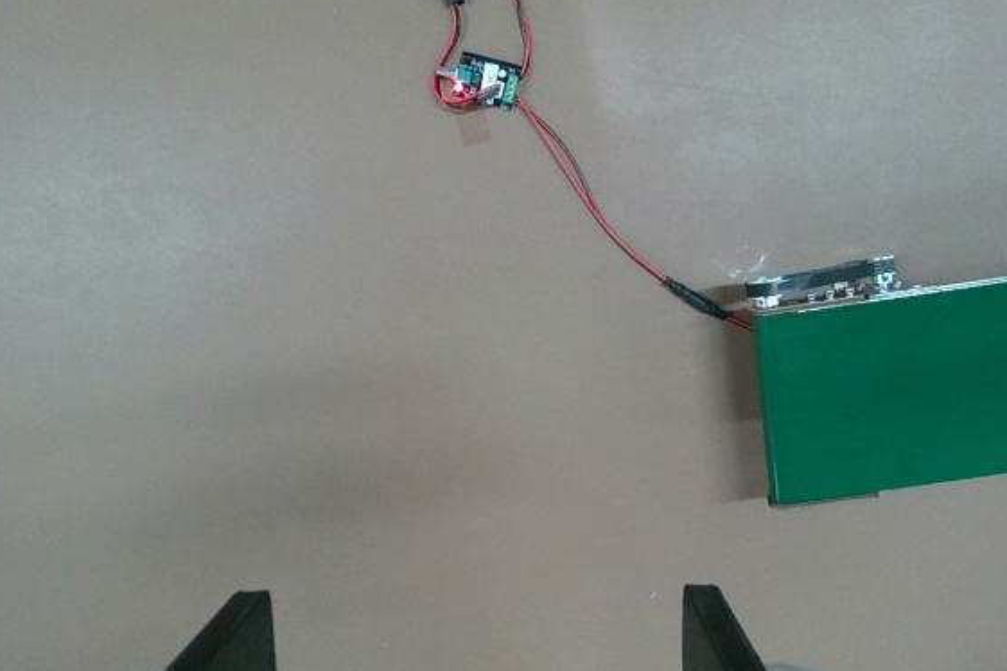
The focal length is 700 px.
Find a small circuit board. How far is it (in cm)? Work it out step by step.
Position in the image: (487, 74)
Endpoints: (457, 71), (517, 90)
Apparent size = sqrt((517 - 457)^2 + (90 - 71)^2) = 63 px
Physical size: about 4.9 cm
Depth = focal length * physical size / apparent size = 700 * 4.9 / 63 = 54.4 cm
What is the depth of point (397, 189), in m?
0.572
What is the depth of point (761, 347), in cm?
52.1
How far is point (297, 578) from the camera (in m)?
0.631
